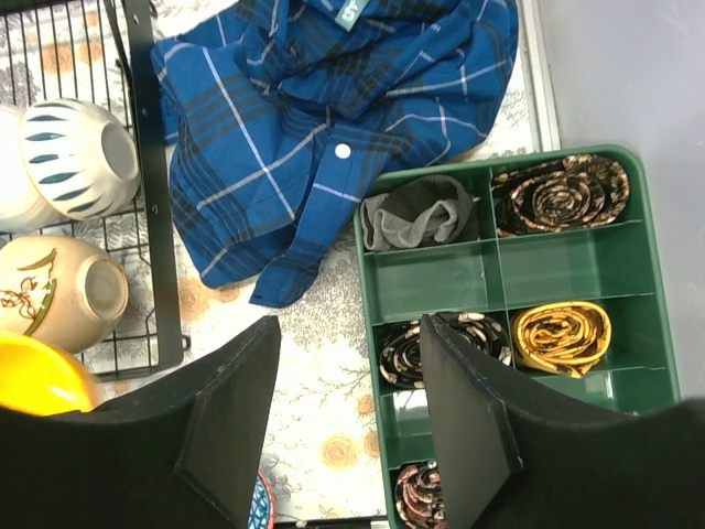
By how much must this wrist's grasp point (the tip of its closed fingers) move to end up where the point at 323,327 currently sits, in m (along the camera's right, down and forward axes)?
(-0.029, 0.040, 0.291)

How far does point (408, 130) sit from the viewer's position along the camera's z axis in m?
0.385

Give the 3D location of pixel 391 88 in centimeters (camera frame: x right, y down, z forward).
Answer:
(3.6, -16.9, 40.4)

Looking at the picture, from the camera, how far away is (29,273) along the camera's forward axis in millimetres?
345

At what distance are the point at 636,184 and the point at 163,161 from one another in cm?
43.2

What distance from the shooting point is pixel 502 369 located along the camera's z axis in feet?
0.309

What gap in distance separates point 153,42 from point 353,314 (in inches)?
13.88

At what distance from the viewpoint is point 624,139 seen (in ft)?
1.191

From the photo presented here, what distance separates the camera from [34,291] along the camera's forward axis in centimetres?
34.3

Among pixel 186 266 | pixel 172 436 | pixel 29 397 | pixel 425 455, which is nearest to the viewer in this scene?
pixel 172 436

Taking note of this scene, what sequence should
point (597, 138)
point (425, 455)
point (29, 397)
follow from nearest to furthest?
point (29, 397), point (425, 455), point (597, 138)

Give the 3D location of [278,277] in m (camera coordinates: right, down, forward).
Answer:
(-0.061, 0.006, 0.356)

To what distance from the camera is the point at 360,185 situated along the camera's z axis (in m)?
0.344

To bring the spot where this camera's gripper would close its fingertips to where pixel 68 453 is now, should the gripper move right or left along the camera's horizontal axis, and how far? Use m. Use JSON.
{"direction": "left", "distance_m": 0.028}

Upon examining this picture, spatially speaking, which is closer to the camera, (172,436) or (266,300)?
(172,436)

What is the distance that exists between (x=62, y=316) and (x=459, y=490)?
368 mm

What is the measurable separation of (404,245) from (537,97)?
231mm

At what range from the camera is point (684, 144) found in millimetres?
298

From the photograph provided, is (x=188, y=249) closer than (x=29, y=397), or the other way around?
(x=29, y=397)

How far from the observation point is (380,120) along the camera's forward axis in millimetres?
422

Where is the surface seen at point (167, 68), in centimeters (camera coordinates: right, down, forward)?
(-13.9, -15.1, 32.3)

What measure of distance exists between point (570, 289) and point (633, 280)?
0.062 metres

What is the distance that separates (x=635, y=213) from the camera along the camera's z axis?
0.350 metres

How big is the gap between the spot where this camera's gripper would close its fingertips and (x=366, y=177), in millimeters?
216

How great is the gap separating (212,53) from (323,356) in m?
0.285

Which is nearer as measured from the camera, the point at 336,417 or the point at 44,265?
the point at 44,265

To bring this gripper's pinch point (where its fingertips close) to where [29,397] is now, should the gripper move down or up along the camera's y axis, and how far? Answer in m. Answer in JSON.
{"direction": "down", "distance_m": 0.061}
